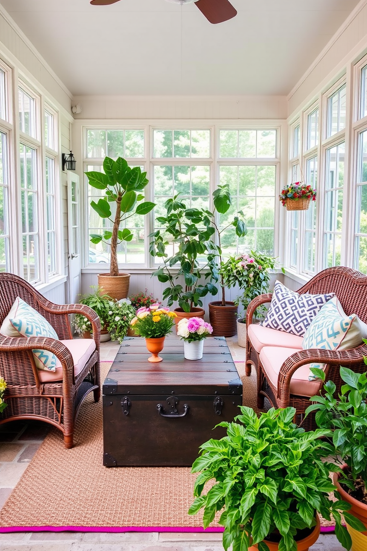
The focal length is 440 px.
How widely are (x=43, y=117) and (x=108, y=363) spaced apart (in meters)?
2.69

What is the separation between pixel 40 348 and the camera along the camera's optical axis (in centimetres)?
262

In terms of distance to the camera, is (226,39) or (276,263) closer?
(226,39)

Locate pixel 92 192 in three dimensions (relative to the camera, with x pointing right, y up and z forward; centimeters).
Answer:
(-129, 118, 620)

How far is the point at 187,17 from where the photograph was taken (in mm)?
3659

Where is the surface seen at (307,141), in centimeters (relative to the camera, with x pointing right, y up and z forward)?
(148, 159, 520)

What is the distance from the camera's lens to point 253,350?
3779 mm

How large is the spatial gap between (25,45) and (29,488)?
379 centimetres

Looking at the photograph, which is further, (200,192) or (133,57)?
(200,192)

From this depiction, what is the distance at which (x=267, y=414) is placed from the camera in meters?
1.72

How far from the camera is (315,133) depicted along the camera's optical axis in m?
4.97

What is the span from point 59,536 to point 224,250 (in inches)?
185

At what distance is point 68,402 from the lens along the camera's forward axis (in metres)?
2.68

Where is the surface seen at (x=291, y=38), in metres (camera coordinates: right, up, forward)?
(1.00, 2.21, 4.09)

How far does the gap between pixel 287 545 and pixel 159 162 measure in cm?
538

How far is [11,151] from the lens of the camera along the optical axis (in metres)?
3.79

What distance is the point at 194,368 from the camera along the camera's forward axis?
9.22ft

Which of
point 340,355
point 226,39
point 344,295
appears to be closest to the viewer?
point 340,355

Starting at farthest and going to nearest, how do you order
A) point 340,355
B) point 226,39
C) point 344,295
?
point 226,39 → point 344,295 → point 340,355

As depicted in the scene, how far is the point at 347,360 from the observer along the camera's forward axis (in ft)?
7.98

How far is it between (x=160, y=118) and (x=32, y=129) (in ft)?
6.76

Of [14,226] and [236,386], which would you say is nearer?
[236,386]

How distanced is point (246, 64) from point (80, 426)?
4.02 meters
